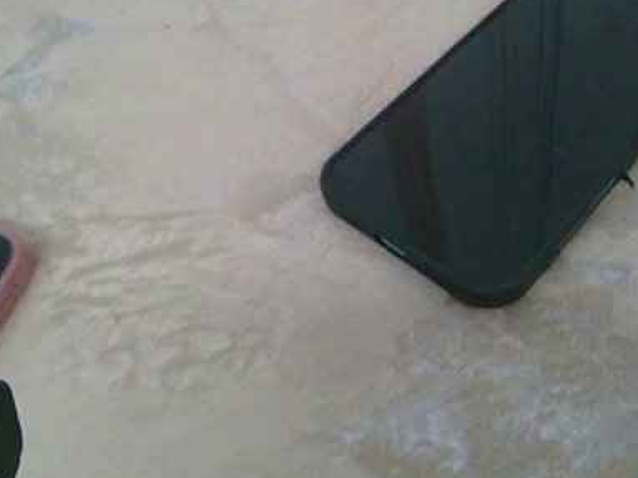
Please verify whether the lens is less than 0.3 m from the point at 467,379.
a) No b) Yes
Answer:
b
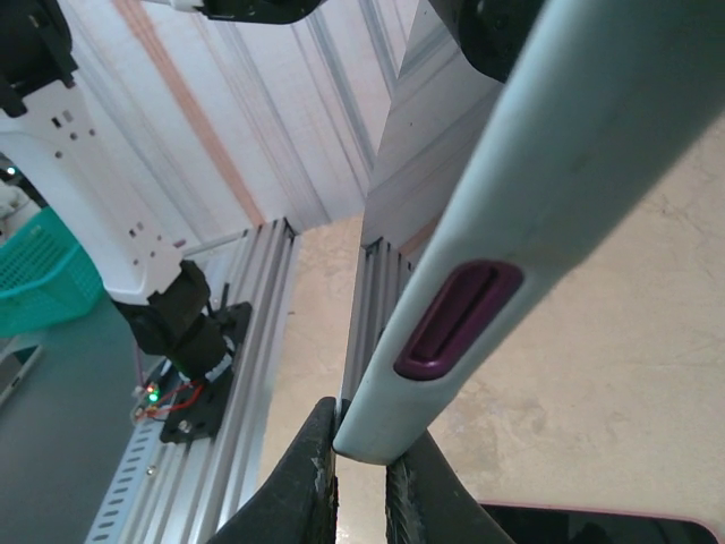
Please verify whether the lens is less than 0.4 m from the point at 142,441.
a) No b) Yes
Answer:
a
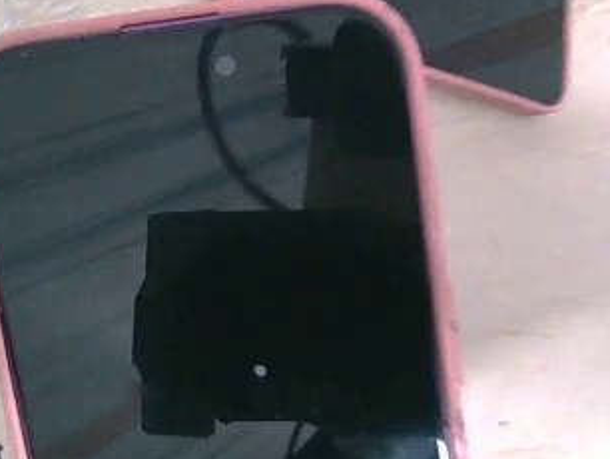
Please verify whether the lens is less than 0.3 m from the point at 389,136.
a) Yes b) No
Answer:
a
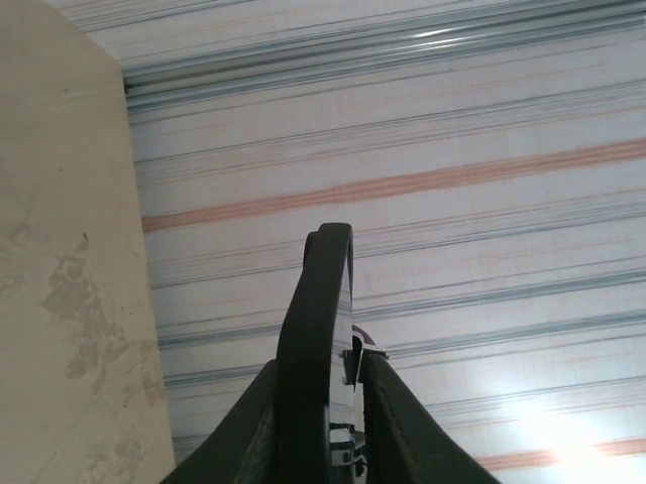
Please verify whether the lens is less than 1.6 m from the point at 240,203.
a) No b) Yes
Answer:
b
